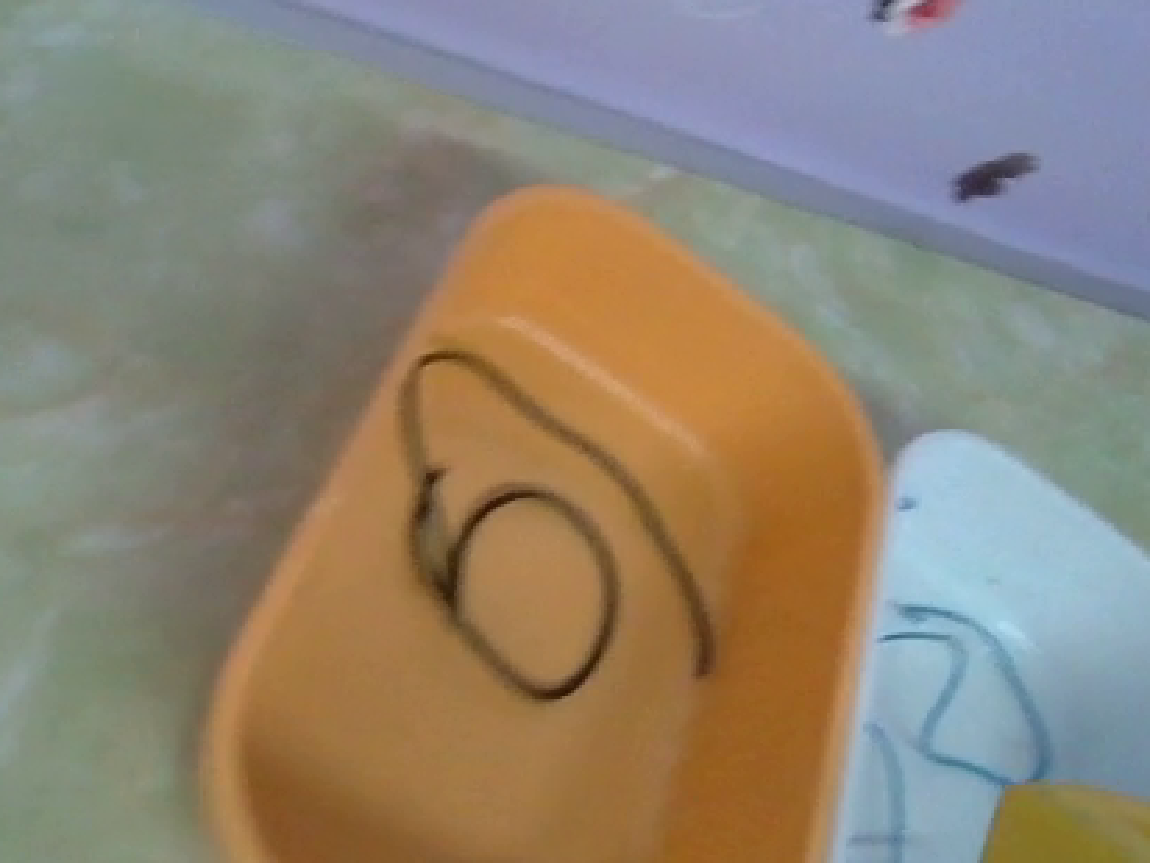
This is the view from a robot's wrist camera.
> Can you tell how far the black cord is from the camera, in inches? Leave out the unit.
13.7
